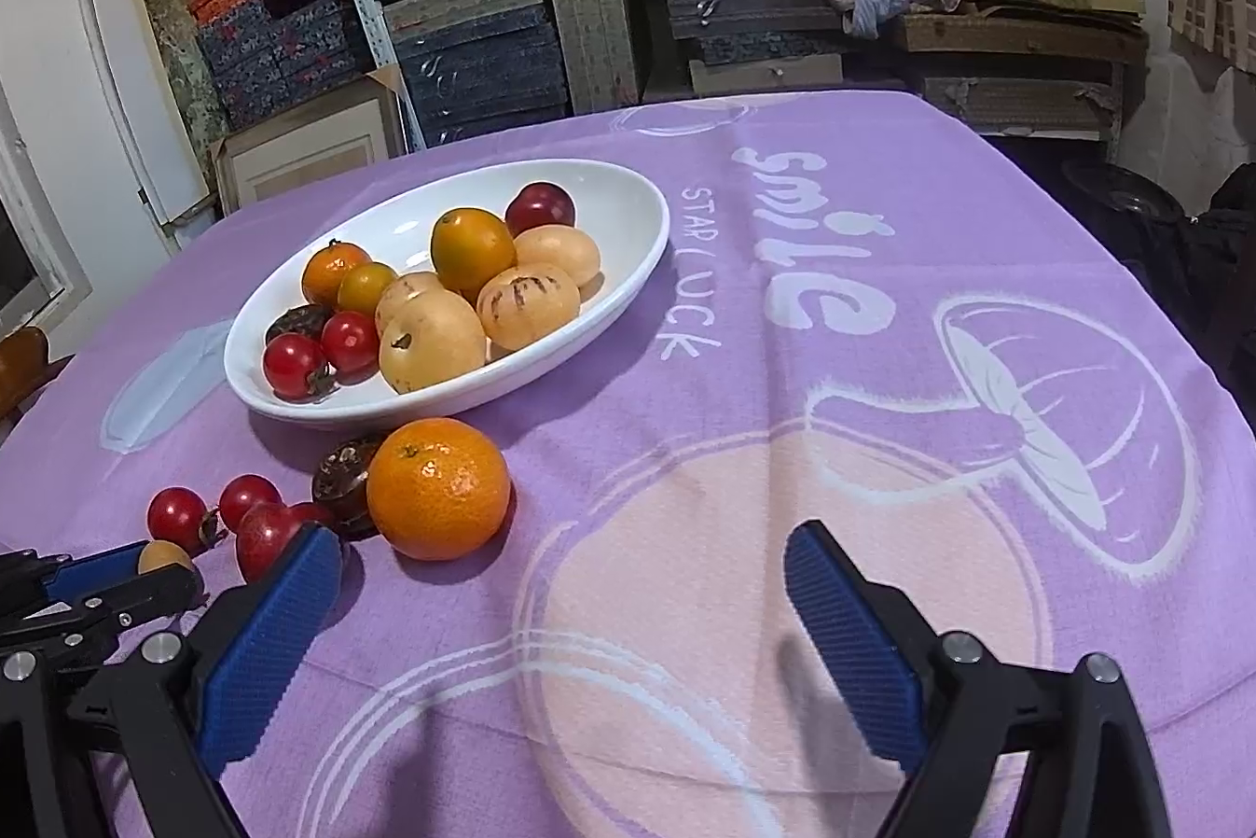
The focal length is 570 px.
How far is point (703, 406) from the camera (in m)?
0.22
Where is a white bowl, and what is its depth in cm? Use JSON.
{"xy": [618, 205], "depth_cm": 32.0}
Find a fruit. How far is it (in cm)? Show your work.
Position in the image: (437, 480)
Opposite edges: (370, 511), (506, 466)
Size in pixels = sqrt((506 - 370)^2 + (511 - 466)^2) = 143 px
Real size: about 4.6 cm
Depth = focal length * real size / size in pixels = 570 * 4.6 / 143 = 18.3 cm
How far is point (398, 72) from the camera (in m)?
1.19
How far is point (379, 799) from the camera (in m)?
0.12
